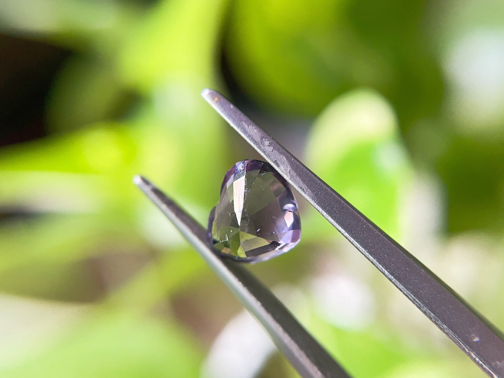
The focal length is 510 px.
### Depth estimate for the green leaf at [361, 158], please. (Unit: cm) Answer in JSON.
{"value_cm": 11.8}

